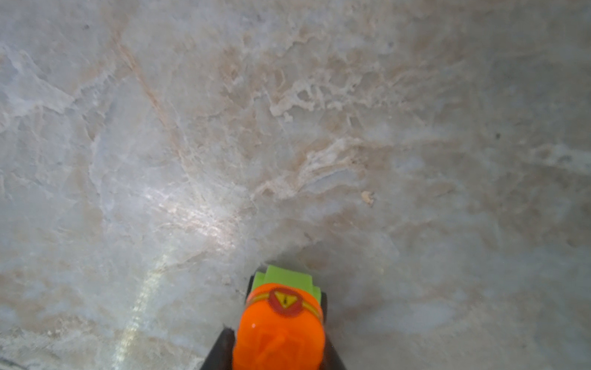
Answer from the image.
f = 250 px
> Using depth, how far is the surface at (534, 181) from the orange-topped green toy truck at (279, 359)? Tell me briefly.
Best guess: 104 mm.
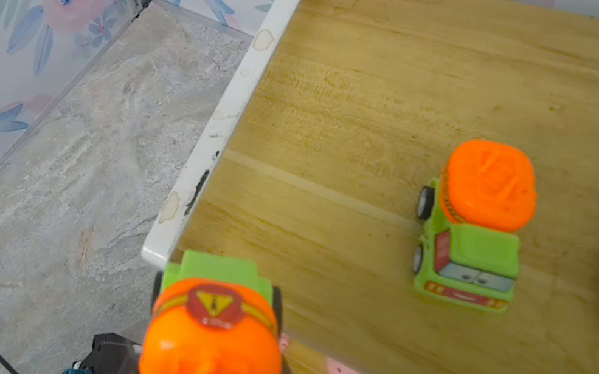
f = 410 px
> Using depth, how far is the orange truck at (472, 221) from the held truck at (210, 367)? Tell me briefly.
Best guess: 111 mm.
